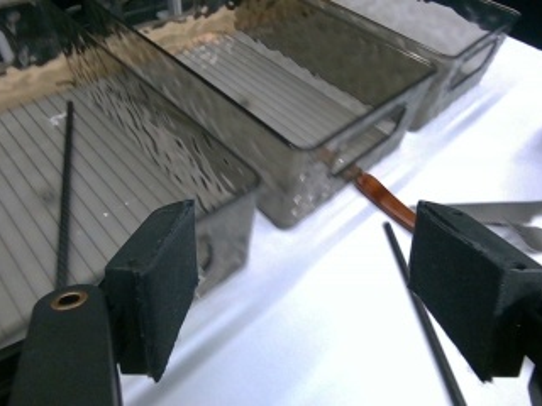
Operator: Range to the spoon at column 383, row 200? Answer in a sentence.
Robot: The camera is separated from the spoon at column 383, row 200 by 27.8 cm.
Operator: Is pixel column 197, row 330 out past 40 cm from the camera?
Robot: no
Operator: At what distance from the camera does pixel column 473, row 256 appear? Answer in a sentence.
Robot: Along the camera's viewing axis, pixel column 473, row 256 is 7.4 cm out.
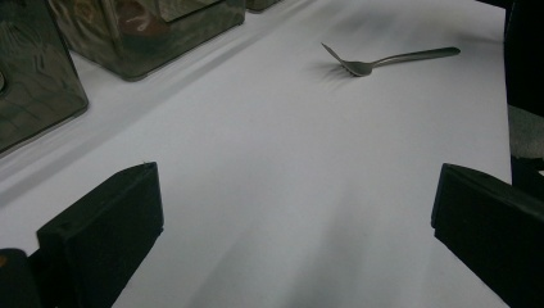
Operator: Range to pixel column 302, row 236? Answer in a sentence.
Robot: The camera is separated from pixel column 302, row 236 by 14.3 cm.
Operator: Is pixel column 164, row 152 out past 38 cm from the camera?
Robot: no
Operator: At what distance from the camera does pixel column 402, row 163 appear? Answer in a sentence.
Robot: Along the camera's viewing axis, pixel column 402, row 163 is 18.6 cm out.
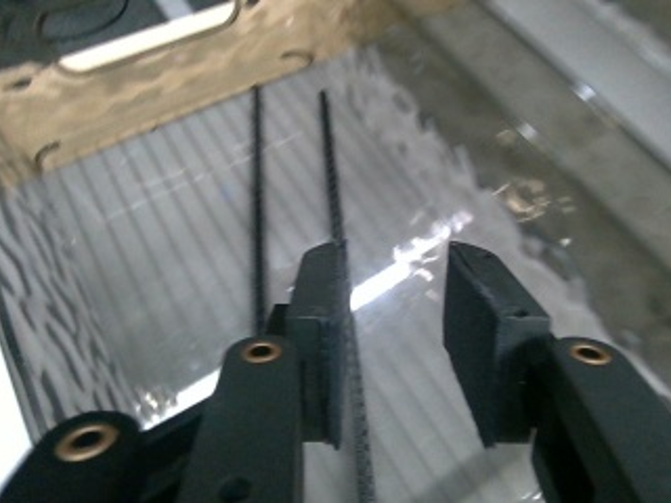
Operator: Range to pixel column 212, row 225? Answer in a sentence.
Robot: The camera is separated from pixel column 212, row 225 by 20.8 cm.
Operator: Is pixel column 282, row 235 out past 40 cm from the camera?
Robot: no
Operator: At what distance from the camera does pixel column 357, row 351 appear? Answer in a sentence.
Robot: Along the camera's viewing axis, pixel column 357, row 351 is 18.4 cm out.
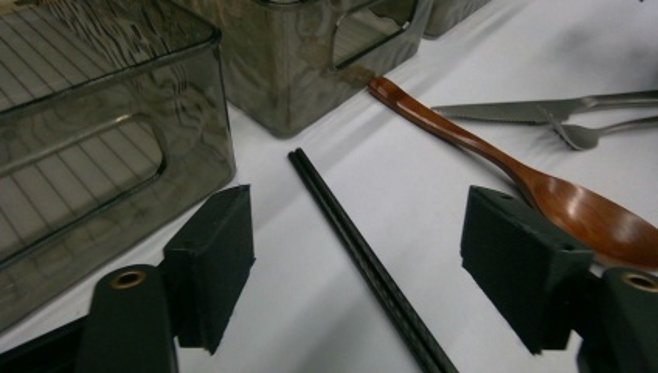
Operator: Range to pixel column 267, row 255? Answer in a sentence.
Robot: The camera is separated from pixel column 267, row 255 by 15.4 cm.
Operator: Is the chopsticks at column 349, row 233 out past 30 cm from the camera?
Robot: no
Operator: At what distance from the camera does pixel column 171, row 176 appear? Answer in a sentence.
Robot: Along the camera's viewing axis, pixel column 171, row 176 is 14.1 cm out.
